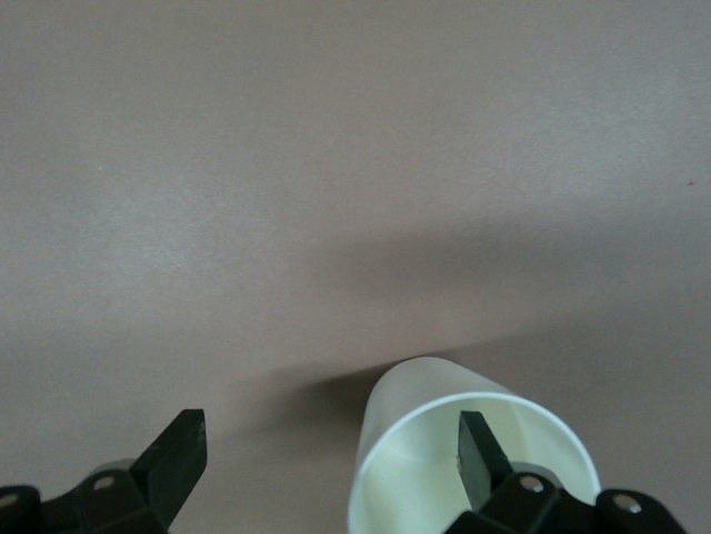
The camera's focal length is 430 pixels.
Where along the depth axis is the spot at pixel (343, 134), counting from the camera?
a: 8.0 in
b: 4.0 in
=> a: 8.0 in
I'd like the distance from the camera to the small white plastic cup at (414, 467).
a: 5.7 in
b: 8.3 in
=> b: 8.3 in
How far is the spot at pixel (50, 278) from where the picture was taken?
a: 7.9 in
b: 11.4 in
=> a: 7.9 in
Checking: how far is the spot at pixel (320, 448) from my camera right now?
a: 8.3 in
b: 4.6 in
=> a: 8.3 in
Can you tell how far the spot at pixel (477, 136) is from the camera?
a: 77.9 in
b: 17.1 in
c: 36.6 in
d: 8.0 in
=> d: 8.0 in
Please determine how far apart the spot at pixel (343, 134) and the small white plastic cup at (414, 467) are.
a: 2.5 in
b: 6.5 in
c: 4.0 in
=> b: 6.5 in
